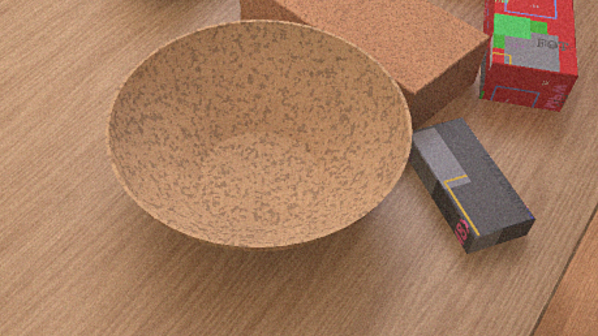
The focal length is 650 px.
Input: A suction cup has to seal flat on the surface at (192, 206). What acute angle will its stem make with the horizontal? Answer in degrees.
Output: 49 deg
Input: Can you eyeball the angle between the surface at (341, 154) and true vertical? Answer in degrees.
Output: 49 deg
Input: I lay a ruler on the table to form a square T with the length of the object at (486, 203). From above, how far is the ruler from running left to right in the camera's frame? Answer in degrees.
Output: 24 deg
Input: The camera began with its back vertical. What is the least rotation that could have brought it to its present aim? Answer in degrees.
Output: 51 deg
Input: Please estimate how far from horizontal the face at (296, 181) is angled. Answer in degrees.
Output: 0 deg
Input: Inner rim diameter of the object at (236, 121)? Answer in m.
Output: 0.163 m
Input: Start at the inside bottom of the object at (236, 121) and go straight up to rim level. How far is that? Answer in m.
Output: 0.052 m
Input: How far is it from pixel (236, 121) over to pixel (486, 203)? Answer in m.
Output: 0.160 m
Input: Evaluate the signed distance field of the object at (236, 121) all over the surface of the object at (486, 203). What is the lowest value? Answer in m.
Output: 0.028 m
